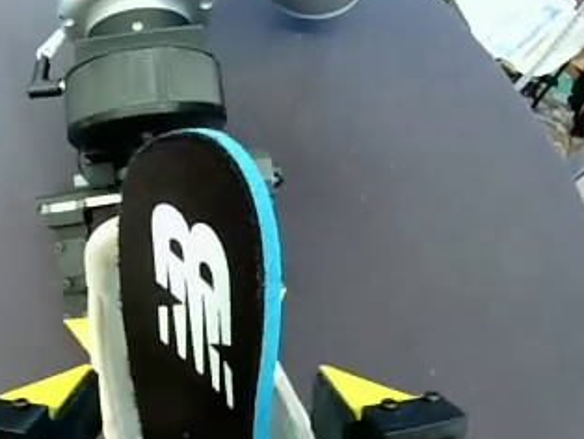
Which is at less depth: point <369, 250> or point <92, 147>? point <92, 147>
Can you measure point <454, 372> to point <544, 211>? approximately 18.5 cm
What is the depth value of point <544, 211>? approximately 32.5 cm
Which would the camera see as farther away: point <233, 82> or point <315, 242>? point <233, 82>
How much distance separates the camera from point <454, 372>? approximately 25.1 cm
